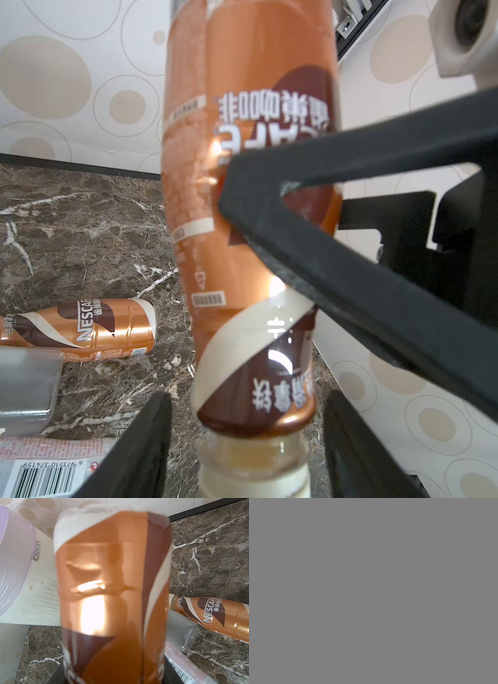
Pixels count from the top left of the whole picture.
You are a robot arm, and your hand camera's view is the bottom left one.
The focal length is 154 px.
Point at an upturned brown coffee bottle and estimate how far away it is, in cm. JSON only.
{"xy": [104, 589], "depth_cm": 5.3}
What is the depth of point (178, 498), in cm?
43.1
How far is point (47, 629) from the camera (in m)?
0.59
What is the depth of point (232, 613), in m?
0.24
